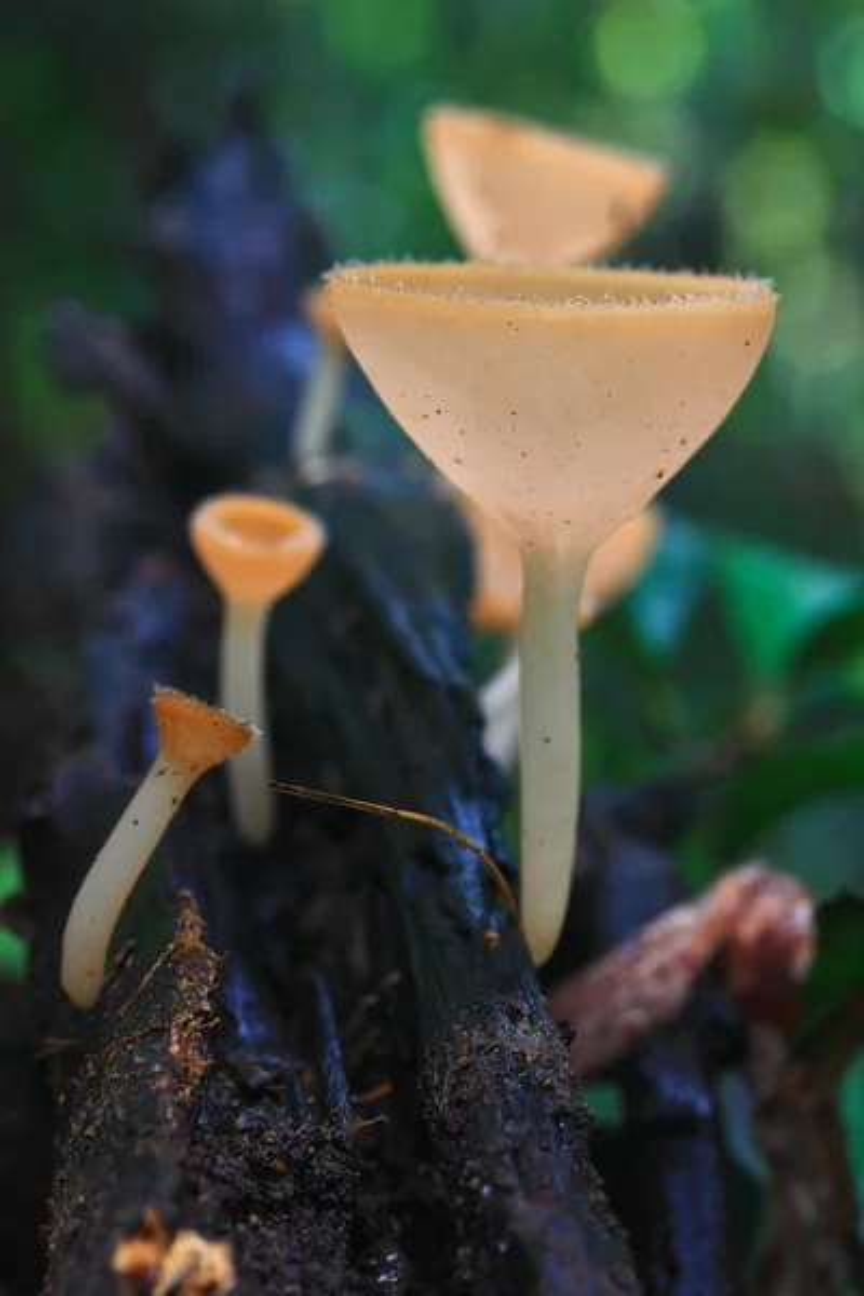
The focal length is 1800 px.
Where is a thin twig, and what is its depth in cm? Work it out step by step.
Position in the image: (413, 819)
Edge pixels: (273, 783), (515, 899)
Apparent size = √((515 − 273)² + (899 − 783)²) = 268 px
Real size ≈ 2.0 cm
Depth = focal length × real size ÷ apparent size = 1800 × 2.0 ÷ 268 = 13.4 cm
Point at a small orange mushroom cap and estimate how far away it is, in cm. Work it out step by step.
Position in the image: (534, 186)
Edge pixels: (426, 158), (646, 217)
Apparent size = √((646 − 426)² + (217 − 158)²) = 228 px
Real size ≈ 2.6 cm
Depth = focal length × real size ÷ apparent size = 1800 × 2.6 ÷ 228 = 20.5 cm
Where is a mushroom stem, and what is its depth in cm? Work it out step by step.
Position in the image: (547, 744)
Edge pixels: (543, 960), (551, 558)
Apparent size = √((551 − 543)² + (960 − 558)²) = 402 px
Real size ≈ 3.1 cm
Depth = focal length × real size ÷ apparent size = 1800 × 3.1 ÷ 402 = 13.9 cm
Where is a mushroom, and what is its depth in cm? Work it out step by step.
Position in the image: (556, 452)
Edge pixels: (549, 951), (556, 271)
Apparent size = √((556 − 549)² + (951 − 271)²) = 680 px
Real size ≈ 4.8 cm
Depth = focal length × real size ÷ apparent size = 1800 × 4.8 ÷ 680 = 12.7 cm
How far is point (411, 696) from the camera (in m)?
0.166
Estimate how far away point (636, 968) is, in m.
0.162
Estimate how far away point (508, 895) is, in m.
0.141
